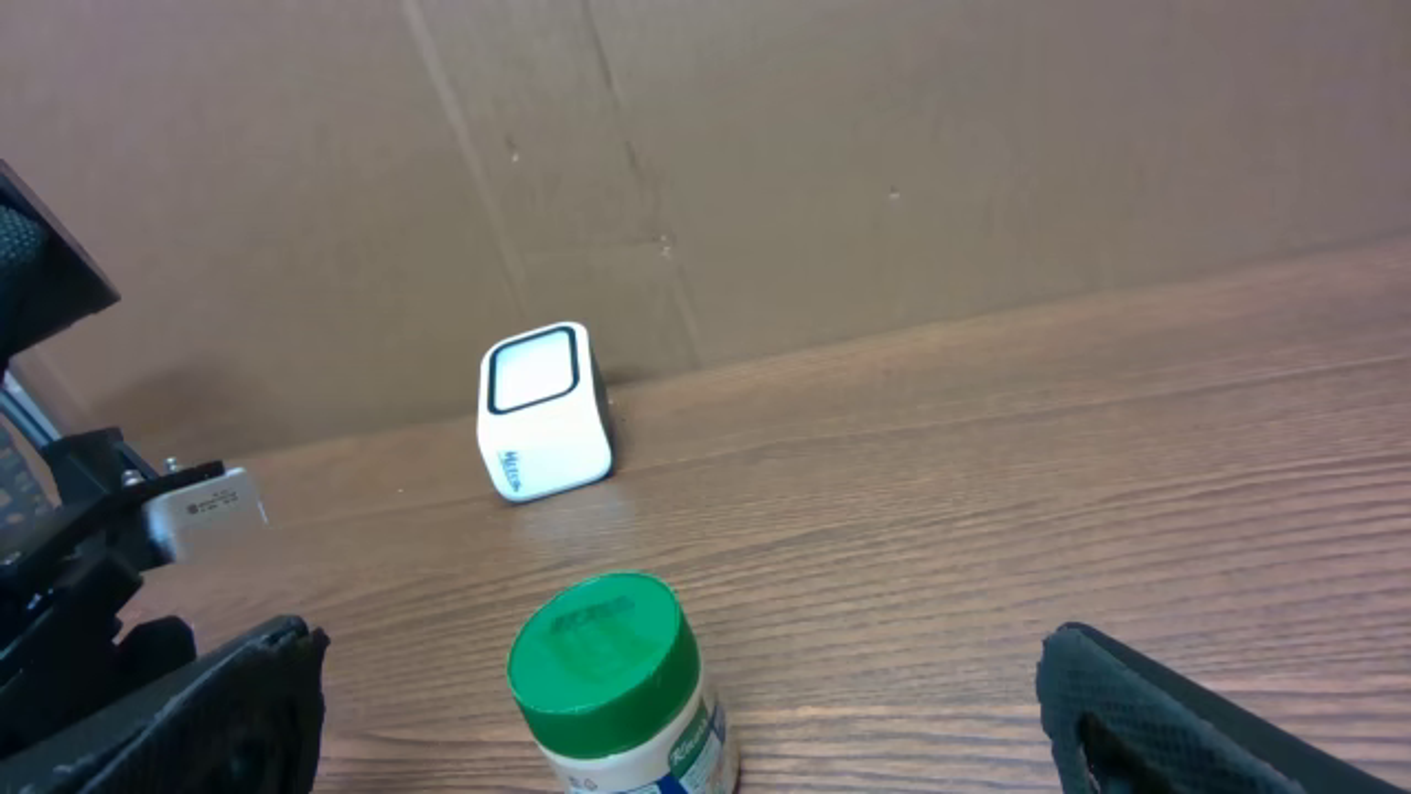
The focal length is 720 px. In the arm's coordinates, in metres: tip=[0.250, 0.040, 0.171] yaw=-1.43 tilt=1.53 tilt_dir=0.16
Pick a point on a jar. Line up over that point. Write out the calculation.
Jar: pixel (614, 695)
Spot straight below the gripper: below the image
Offset right in the image ~ -0.058 m
Offset up in the image ~ 0.090 m
Image right, in the arm's axes = (cos(yaw), sin(yaw)) = (cos(-1.43), sin(-1.43)) = (0.140, -0.990)
Image up, in the arm's axes = (-sin(yaw), cos(yaw)) = (0.990, 0.140)
Move = offset right * image right + offset up * image up = -0.058 * (0.140, -0.990) + 0.090 * (0.990, 0.140) = (0.081, 0.070) m
New position = tip + move = (0.250, 0.040) + (0.081, 0.070) = (0.331, 0.110) m
Distance to move = sqrt(0.081**2 + 0.070**2) = 0.107 m
Lined up already (within 0.02 m)? 0.107 >= 0.02, so no
